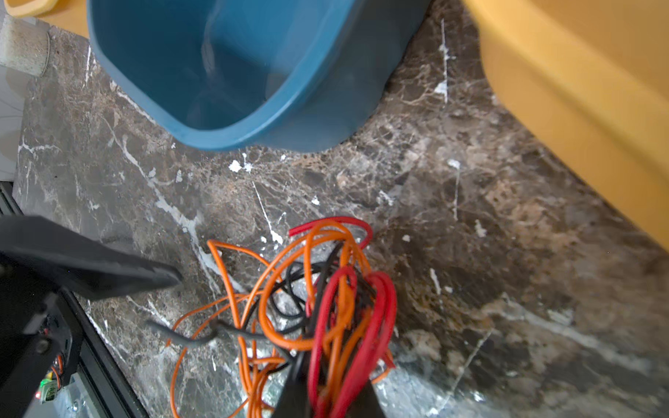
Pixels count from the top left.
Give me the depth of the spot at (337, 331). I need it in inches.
~3 in

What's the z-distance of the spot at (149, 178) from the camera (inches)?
~8 in

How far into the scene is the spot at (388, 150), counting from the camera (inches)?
~5 in

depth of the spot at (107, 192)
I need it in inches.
~10 in

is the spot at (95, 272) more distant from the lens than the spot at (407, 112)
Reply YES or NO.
YES

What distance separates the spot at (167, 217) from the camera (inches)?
~8 in

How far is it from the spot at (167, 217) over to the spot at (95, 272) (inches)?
~2 in

